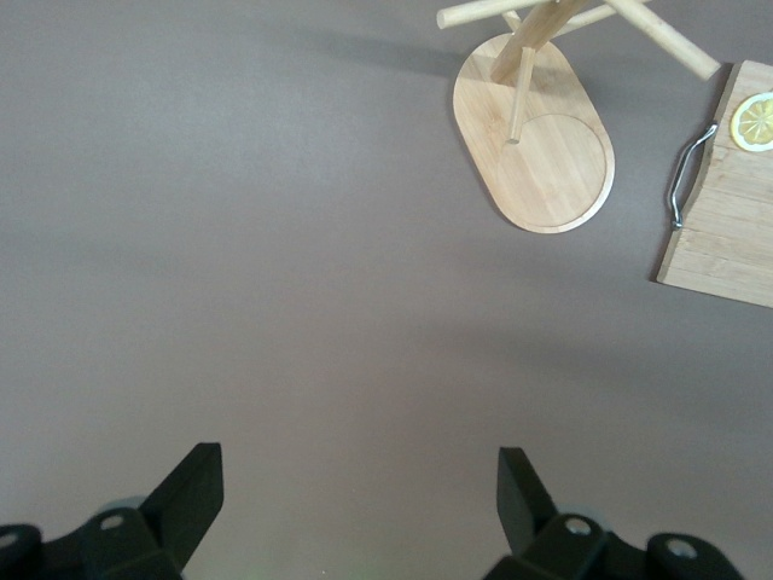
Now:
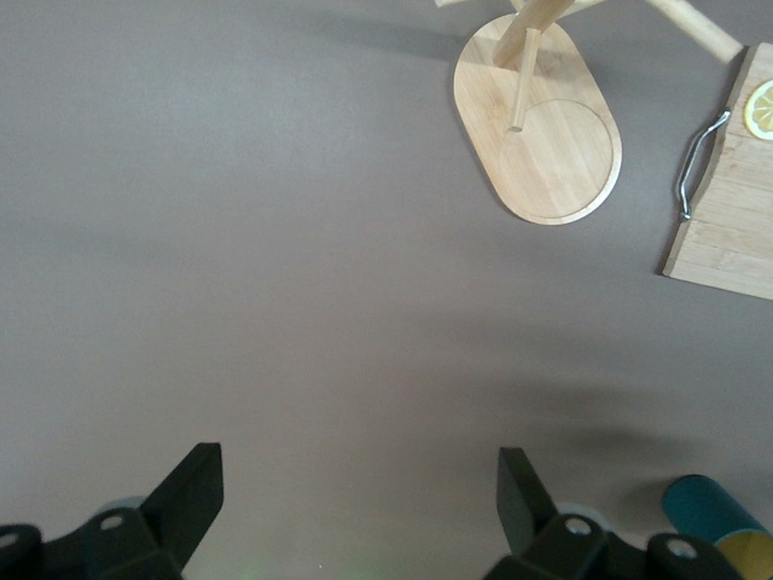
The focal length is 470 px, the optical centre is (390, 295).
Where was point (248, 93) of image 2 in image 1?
[256, 108]
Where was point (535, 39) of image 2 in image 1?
[530, 57]
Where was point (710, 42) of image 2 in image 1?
[691, 61]
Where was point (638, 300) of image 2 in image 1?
[633, 306]
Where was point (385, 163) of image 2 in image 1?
[388, 175]
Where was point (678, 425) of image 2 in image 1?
[674, 429]
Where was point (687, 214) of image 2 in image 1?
[679, 223]
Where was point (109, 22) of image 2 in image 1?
[124, 41]
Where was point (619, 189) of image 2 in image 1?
[612, 198]
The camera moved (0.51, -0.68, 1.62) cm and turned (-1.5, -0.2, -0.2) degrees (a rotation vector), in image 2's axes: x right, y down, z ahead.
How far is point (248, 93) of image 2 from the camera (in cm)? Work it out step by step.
Match in image 1: (256, 108)
Lens distortion: small
With the camera's turn undone = (256, 108) rotated by (1.5, 0.2, 0.2) degrees = (257, 93)
Disparity in x = 257 - 248 = 9 px, too small to triangulate
Depth ≈ 49.4 cm
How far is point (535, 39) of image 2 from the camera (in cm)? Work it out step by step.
Match in image 1: (530, 57)
Lens distortion: small
With the camera's turn undone = (530, 57) rotated by (1.5, 0.2, 0.2) degrees = (535, 42)
Disparity in y = 42 - 39 = 3 px, too small to triangulate
Depth ≈ 34.5 cm
